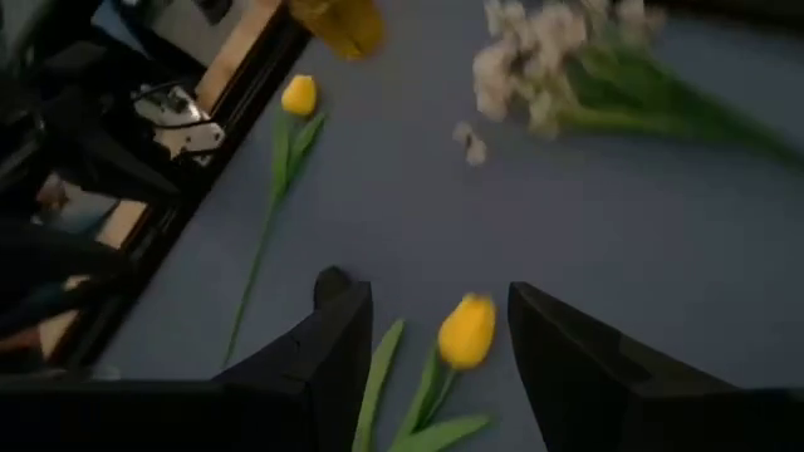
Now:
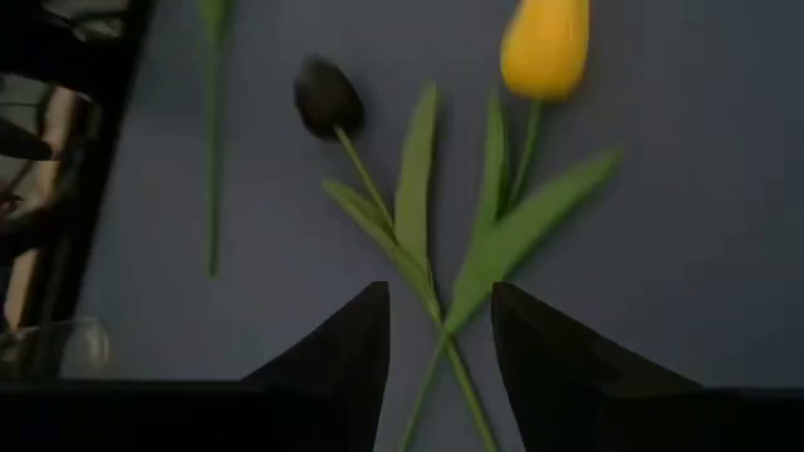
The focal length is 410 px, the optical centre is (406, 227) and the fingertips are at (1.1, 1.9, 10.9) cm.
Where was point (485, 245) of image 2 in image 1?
[400, 447]
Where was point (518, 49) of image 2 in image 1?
[447, 335]
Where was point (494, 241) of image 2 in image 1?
[406, 446]
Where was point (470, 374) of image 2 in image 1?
out of view
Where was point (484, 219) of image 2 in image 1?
[406, 426]
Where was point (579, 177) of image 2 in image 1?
[464, 426]
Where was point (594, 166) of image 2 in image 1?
[474, 422]
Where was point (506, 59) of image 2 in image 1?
[440, 337]
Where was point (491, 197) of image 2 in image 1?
[415, 414]
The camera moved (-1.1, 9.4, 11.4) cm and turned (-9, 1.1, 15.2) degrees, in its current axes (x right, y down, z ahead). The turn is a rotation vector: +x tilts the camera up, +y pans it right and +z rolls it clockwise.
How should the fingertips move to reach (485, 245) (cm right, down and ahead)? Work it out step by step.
Match in image 1: (400, 447)
Lens distortion: small
Without the rotation = (400, 447) rotated by (9, -1.1, -15.2) degrees = (439, 366)
Parallax in y = 366 − 245 = 121 px
Pixels from centre = 366 − 227 = 139 px
Depth = (focal length × move down − pixels from centre × move ahead) / parallax = (410 × 9.4 − 139 × 11.4) / 121 = (3854 − 1584.6) / 121 = 2269.4 / 121 = 18.8 cm
Right of the camera = (x − centre x) × depth / focal length = (485 − 406) × 18.8 / 410 = 3.6 cm
Down from the camera = (y − centre y) × depth / focal length = (245 − 227) × 18.8 / 410 = 0.8 cm
From the fingertips = (right, down, depth) − fingertips = (3.6, 0.8, 18.8) − (1.1, 1.9, 10.9) = (2.5, -1.1, 7.9) cm
Between the fingers? no
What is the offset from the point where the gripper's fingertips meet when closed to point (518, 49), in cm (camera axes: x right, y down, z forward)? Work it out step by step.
Match in image 1: (447, 335)
Lens distortion: small
Without the rotation = (447, 335) rotated by (9, -1.1, -15.2) degrees = (456, 256)
Parallax in y = 256 − 49 = 207 px
Pixels from centre = 256 − 227 = 29 px
Depth = (focal length × move down − pixels from centre × move ahead) / parallax = (410 × 9.4 − 29 × 11.4) / 207 = (3854 − 330.6) / 207 = 3523.4 / 207 = 17.0 cm
Right of the camera = (x − centre x) × depth / focal length = (518 − 406) × 17.0 / 410 = 4.6 cm
Down from the camera = (y − centre y) × depth / focal length = (49 − 227) × 17.0 / 410 = -7.4 cm
From the fingertips = (right, down, depth) − fingertips = (4.6, -7.4, 17.0) − (1.1, 1.9, 10.9) = (3.5, -9.3, 6.1) cm
Between the fingers? no
